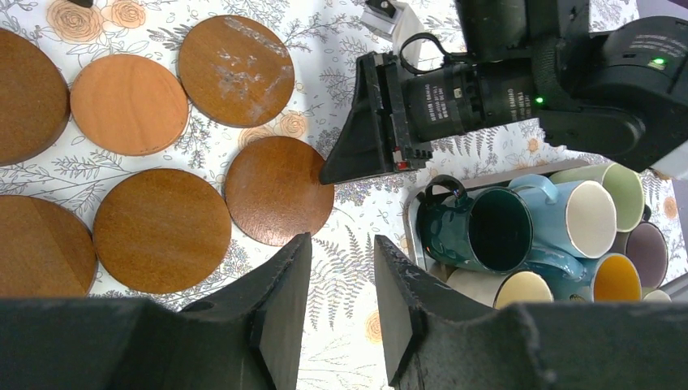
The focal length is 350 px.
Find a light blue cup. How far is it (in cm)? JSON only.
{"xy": [572, 209], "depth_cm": 37.4}
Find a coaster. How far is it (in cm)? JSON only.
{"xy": [235, 60], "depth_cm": 33.6}
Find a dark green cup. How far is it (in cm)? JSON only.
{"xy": [486, 227], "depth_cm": 41.6}
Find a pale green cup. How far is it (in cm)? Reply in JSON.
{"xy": [620, 180], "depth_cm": 45.7}
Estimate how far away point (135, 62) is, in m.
0.306
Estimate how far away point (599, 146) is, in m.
0.216
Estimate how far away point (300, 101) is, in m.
0.370
